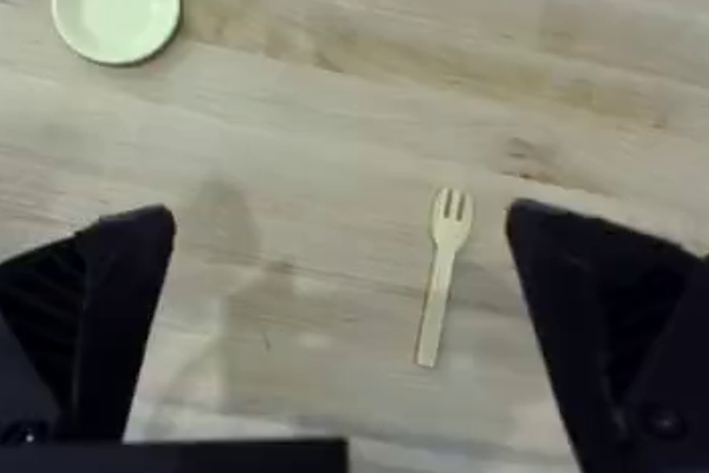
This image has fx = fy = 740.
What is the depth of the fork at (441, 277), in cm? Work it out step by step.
Actual span ≈ 11.4 cm
Edges: (426, 367), (456, 189)
Span in the image = √((456 − 426)² + (367 − 189)²) = 181 px
Depth = focal length × actual span / span in the image = 740 × 11.4 / 181 = 46.6 cm
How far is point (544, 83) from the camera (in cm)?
50.5
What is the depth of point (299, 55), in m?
0.49
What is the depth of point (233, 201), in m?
0.47
